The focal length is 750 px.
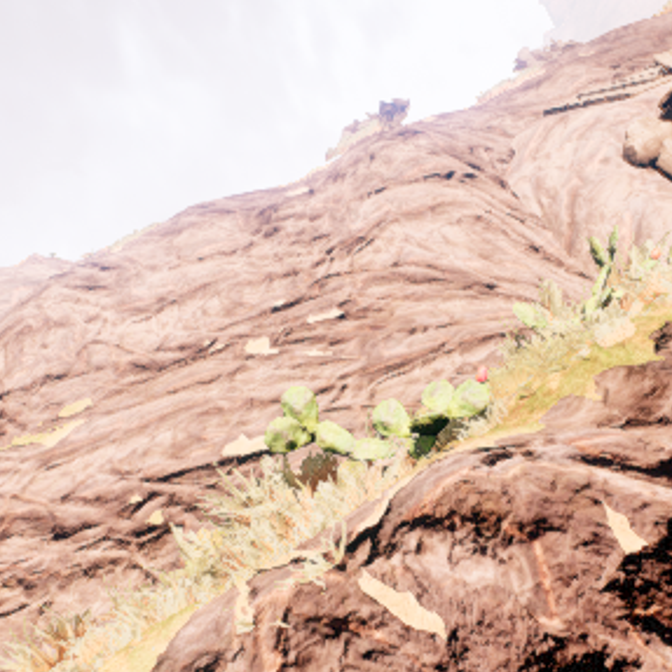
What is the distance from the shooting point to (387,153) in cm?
1088

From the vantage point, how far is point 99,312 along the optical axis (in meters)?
10.5

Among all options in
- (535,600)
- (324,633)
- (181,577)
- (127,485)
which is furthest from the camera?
(127,485)

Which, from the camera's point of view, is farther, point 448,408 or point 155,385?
point 155,385

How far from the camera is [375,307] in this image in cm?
770

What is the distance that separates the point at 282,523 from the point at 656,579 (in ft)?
5.10

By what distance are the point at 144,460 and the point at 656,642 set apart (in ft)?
17.0

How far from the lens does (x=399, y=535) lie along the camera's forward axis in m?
2.31

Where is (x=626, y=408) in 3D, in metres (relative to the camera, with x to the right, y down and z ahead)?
(1.00, 0.25, 2.47)

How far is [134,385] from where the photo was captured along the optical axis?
8.50 meters

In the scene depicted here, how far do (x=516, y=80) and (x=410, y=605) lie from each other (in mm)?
13625

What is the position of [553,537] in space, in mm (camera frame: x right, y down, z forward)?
(613, 567, 1996)

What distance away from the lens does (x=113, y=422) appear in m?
7.30

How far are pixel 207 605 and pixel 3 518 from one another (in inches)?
163

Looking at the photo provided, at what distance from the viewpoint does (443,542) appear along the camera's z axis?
220 cm

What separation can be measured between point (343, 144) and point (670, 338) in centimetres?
1030

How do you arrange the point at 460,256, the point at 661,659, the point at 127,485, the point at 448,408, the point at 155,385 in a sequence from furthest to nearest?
the point at 460,256, the point at 155,385, the point at 127,485, the point at 448,408, the point at 661,659

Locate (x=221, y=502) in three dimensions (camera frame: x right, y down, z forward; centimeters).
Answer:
(-49, 74, 329)

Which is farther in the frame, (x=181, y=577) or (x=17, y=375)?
(x=17, y=375)

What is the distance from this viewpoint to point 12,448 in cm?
767

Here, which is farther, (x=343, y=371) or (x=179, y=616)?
(x=343, y=371)

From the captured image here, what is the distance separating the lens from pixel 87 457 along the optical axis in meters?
6.76

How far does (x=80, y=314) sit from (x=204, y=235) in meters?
2.10
